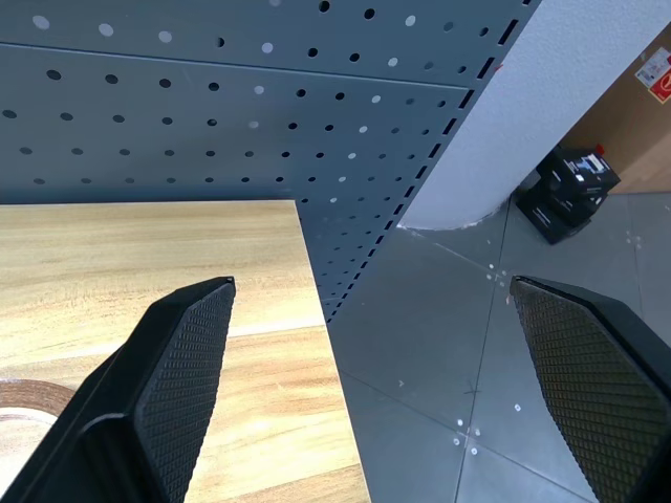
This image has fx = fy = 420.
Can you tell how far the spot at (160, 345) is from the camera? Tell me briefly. Roughly 6.8cm.
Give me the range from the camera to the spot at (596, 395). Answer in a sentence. It's about 7.3cm away.
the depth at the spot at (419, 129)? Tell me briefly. Roughly 29.0cm from the viewpoint.
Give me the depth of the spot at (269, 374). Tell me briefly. Looks like 23.2cm.
